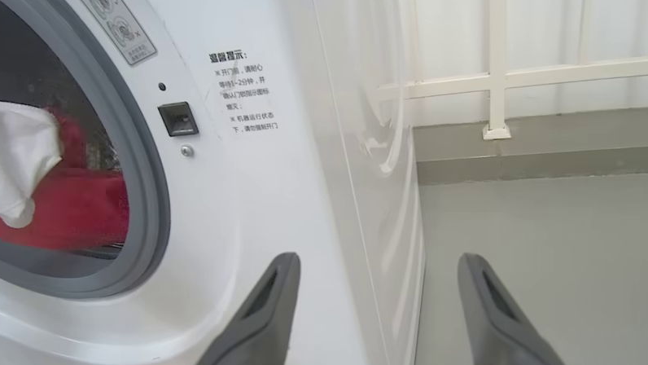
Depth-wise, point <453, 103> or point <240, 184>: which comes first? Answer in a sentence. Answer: Point <240, 184> is nearer the lens.
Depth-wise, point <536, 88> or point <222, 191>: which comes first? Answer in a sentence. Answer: Point <222, 191> is nearer the lens.
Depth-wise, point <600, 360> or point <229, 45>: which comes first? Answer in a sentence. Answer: Point <229, 45> is nearer the lens.
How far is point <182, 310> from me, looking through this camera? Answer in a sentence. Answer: It's 14.7 inches away.
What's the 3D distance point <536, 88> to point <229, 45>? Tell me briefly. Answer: Somewhere around 39.9 inches.
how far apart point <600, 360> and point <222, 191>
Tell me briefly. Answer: Around 21.7 inches, point to point.
